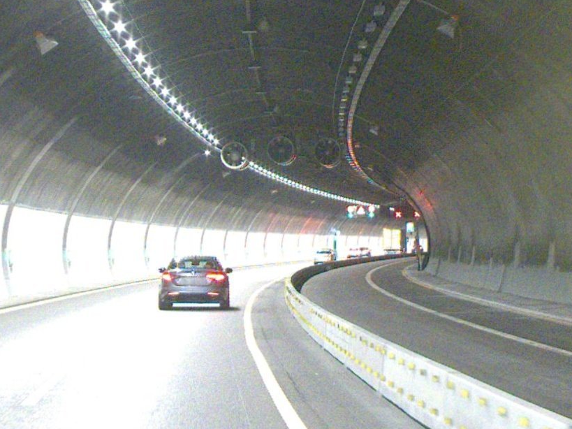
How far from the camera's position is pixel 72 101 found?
7027cm

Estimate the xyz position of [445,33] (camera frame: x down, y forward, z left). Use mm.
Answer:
(-4685, 62799, -4166)

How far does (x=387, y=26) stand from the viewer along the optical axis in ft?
211

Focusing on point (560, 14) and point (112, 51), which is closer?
point (560, 14)

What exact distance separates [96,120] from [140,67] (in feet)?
19.3

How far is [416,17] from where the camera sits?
6035 cm

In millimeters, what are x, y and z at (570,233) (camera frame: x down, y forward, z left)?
(526, 69270, -8190)

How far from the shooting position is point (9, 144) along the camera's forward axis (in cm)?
6580

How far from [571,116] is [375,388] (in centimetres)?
3383

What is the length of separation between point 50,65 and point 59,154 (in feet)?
62.5

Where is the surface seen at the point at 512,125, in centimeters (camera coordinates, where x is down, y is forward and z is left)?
(-257, 7000, -657)

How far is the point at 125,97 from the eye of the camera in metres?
79.4

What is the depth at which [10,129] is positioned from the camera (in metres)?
64.0

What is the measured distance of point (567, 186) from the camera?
68.9 meters

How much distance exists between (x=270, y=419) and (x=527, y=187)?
57.4 metres

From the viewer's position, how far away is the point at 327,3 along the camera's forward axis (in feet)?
210

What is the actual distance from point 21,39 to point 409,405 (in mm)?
30525

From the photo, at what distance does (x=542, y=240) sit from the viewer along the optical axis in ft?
253

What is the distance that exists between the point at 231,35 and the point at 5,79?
18.6 m
